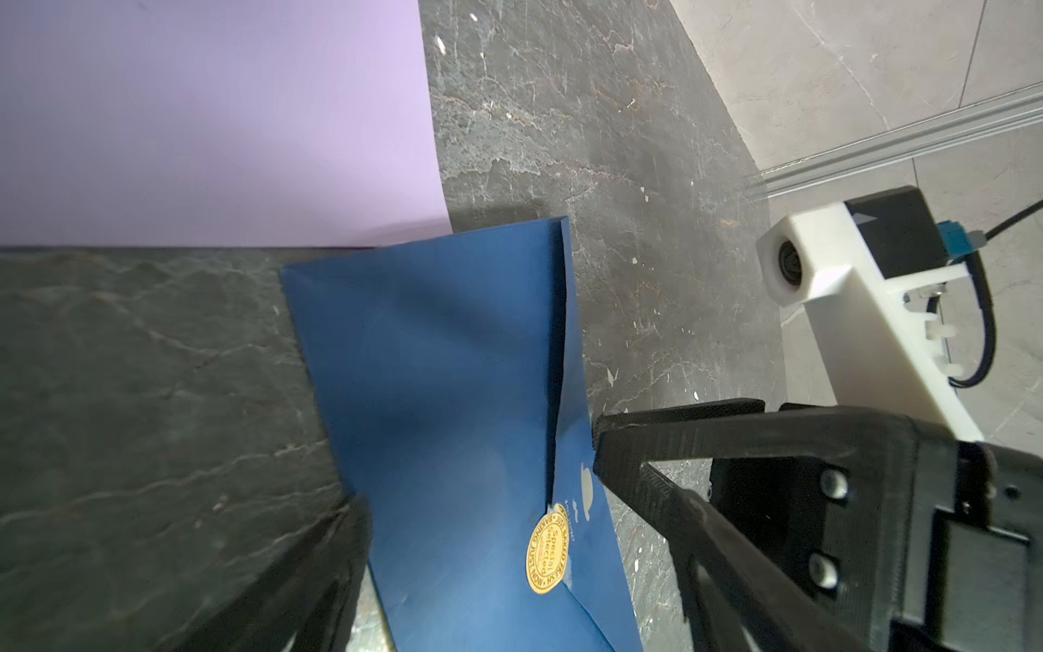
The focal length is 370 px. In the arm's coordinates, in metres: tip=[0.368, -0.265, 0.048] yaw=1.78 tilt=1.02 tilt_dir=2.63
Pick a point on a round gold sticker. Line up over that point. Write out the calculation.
Round gold sticker: at (548, 544)
Where the gripper would land: (449, 497)
Error right in the picture ≈ 0.049 m
Error up in the picture ≈ -0.025 m
Picture right, in the arm's axes = (cos(yaw), sin(yaw)) = (cos(1.78), sin(1.78)) = (-0.208, 0.978)
Picture up, in the arm's axes = (-sin(yaw), cos(yaw)) = (-0.978, -0.208)
Move = error right * picture right + error up * picture up = 0.049 * (-0.208, 0.978) + (-0.025) * (-0.978, -0.208) = (0.014, 0.053) m
Target = tip + move = (0.368, -0.265) + (0.014, 0.053) = (0.382, -0.212) m
Distance to move = sqrt(0.014^2 + 0.053^2) = 0.055 m
Already lined up (within 0.02 m)? 0.055 >= 0.02, so no
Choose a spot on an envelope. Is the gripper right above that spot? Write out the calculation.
Envelope: at (436, 327)
Where the gripper would land: (449, 497)
Error right in the picture ≈ -0.011 m
Error up in the picture ≈ 0.049 m
Picture right, in the arm's axes = (cos(yaw), sin(yaw)) = (cos(1.78), sin(1.78)) = (-0.208, 0.978)
Picture up, in the arm's axes = (-sin(yaw), cos(yaw)) = (-0.978, -0.208)
Move = error right * picture right + error up * picture up = -0.011 * (-0.208, 0.978) + 0.049 * (-0.978, -0.208) = (-0.046, -0.021) m
Target = tip + move = (0.368, -0.265) + (-0.046, -0.021) = (0.322, -0.286) m
Distance to move = sqrt((-0.046)^2 + (-0.021)^2) = 0.051 m
Lined up (within 0.02 m)? 0.051 >= 0.02, so no
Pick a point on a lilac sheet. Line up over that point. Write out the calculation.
Lilac sheet: at (201, 123)
Where the gripper would land: (449, 497)
Error right in the picture ≈ -0.073 m
Error up in the picture ≈ 0.084 m
Picture right, in the arm's axes = (cos(yaw), sin(yaw)) = (cos(1.78), sin(1.78)) = (-0.208, 0.978)
Picture up, in the arm's axes = (-sin(yaw), cos(yaw)) = (-0.978, -0.208)
Move = error right * picture right + error up * picture up = -0.073 * (-0.208, 0.978) + 0.084 * (-0.978, -0.208) = (-0.067, -0.089) m
Target = tip + move = (0.368, -0.265) + (-0.067, -0.089) = (0.301, -0.354) m
Distance to move = sqrt((-0.067)^2 + (-0.089)^2) = 0.111 m
Already lined up (within 0.02 m)? 0.111 >= 0.02, so no
